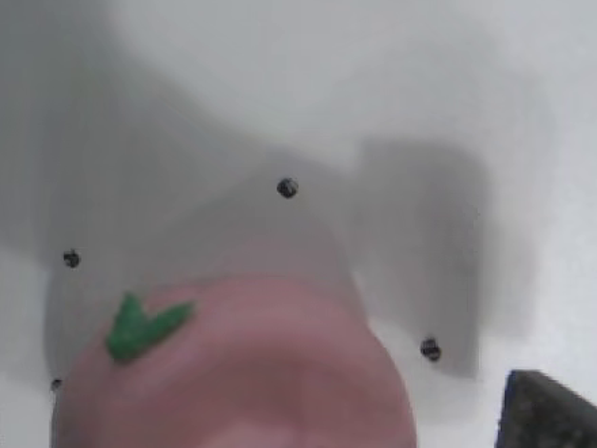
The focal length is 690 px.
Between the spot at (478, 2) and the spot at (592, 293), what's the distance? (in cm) 6.0 centimeters.
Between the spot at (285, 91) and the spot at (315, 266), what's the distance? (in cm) 3.5 centimeters.
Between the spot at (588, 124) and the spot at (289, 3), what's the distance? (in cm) 6.0 centimeters.
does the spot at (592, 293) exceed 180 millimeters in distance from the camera No.
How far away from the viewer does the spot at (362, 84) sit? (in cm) 13.4 centimeters.
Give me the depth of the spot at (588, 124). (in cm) 13.5 centimeters.
